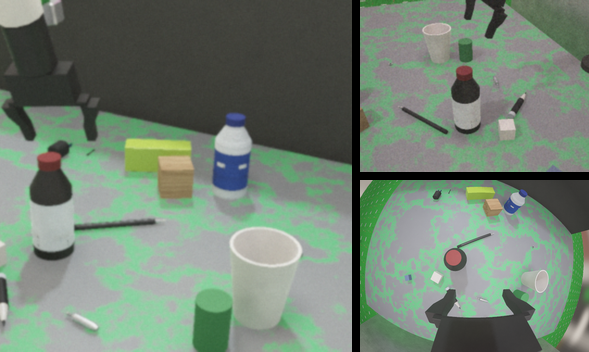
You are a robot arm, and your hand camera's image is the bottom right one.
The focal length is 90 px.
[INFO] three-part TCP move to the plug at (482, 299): right 2.5 centimeters, down 13.5 centimeters, forward 15.6 centimeters
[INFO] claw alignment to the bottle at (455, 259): left 4.2 centimeters, up 3.4 centimeters
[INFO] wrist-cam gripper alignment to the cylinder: right 16.2 centimeters, down 11.1 centimeters
